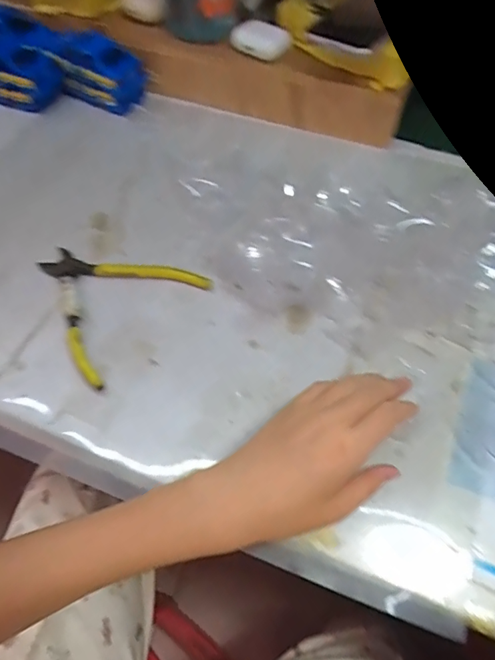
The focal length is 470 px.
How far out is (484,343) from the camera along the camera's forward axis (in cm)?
38.0

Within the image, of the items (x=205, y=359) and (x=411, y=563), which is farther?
(x=205, y=359)

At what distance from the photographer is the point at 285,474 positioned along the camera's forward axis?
26.4cm

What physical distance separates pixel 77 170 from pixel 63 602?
41.0cm

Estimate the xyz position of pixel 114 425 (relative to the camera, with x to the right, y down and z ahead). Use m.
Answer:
(-0.099, 0.070, 0.346)

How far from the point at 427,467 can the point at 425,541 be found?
4.8 centimetres

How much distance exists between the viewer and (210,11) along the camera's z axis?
1.774 feet

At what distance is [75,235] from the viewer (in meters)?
0.45

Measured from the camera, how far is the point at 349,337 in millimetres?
386

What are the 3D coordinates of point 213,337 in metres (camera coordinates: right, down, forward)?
(-0.029, 0.006, 0.388)

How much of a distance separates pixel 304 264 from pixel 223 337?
97 millimetres

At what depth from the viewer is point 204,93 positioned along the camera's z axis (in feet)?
1.82

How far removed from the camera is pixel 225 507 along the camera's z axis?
0.26 m

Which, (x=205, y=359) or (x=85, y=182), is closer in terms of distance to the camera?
(x=205, y=359)

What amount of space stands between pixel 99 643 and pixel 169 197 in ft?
1.45

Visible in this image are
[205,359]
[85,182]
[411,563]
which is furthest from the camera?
[85,182]

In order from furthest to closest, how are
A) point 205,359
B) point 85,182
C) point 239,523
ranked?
point 85,182 > point 205,359 > point 239,523

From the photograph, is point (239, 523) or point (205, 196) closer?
point (239, 523)

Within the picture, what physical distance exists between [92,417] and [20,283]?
0.15 meters

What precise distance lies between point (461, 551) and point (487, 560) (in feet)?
0.06

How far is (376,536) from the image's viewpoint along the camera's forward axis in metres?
0.30

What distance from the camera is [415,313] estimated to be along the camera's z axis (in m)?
0.39

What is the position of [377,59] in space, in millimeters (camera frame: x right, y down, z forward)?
(131, -273, 471)
